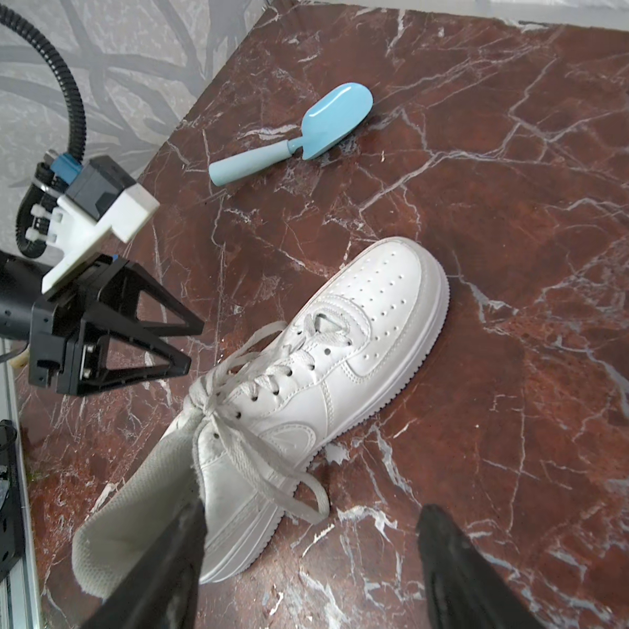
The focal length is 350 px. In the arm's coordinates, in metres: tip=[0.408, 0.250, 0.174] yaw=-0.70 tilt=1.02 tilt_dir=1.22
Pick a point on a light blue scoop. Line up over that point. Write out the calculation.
Light blue scoop: at (342, 110)
Going straight down, the gripper lands at: (428, 510)
Error right in the picture ≈ -0.030 m
Error up in the picture ≈ 0.350 m
Picture right, in the arm's axes = (cos(yaw), sin(yaw)) = (cos(-0.70), sin(-0.70)) = (0.765, -0.644)
Picture up, in the arm's axes = (-sin(yaw), cos(yaw)) = (0.644, 0.765)
Move = error right · picture right + error up · picture up = -0.030 · (0.765, -0.644) + 0.350 · (0.644, 0.765) = (0.202, 0.287) m
Target = tip + move = (0.408, 0.250) + (0.202, 0.287) = (0.610, 0.537) m
Distance to move = √(0.202² + 0.287²) = 0.351 m
Lined up before moving (within 0.02 m)? 0.351 ≥ 0.02, so no
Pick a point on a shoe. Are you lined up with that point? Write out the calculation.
Shoe: at (258, 420)
Going straight down, the gripper lands at: (428, 510)
Error right in the picture ≈ -0.073 m
Error up in the picture ≈ 0.045 m
Picture right, in the arm's axes = (cos(yaw), sin(yaw)) = (cos(-0.70), sin(-0.70)) = (0.765, -0.644)
Picture up, in the arm's axes = (-sin(yaw), cos(yaw)) = (0.644, 0.765)
Move = error right · picture right + error up · picture up = -0.073 · (0.765, -0.644) + 0.045 · (0.644, 0.765) = (-0.027, 0.081) m
Target = tip + move = (0.408, 0.250) + (-0.027, 0.081) = (0.381, 0.331) m
Distance to move = √((-0.027)² + 0.081²) = 0.085 m
Lined up (within 0.02 m)? 0.085 ≥ 0.02, so no
